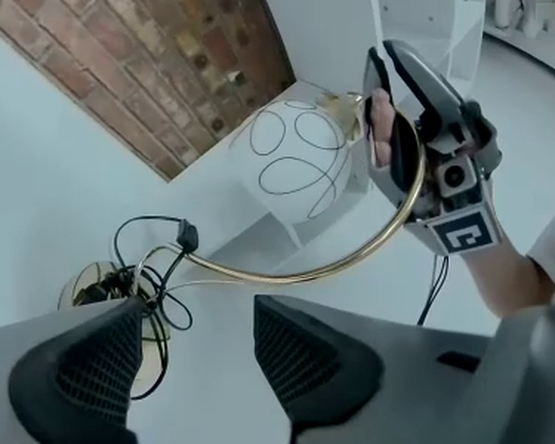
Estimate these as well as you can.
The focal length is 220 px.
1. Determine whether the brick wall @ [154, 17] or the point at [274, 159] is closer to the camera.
the point at [274, 159]
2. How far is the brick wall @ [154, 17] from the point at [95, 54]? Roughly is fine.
143 millimeters
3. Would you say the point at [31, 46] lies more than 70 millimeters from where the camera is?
yes
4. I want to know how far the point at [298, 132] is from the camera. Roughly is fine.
192 millimeters
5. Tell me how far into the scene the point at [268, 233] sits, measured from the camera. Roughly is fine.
677 millimeters
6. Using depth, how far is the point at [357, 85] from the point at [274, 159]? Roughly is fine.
309 millimeters
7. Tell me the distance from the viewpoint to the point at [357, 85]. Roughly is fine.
378 millimeters
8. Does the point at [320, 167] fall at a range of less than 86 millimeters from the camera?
no
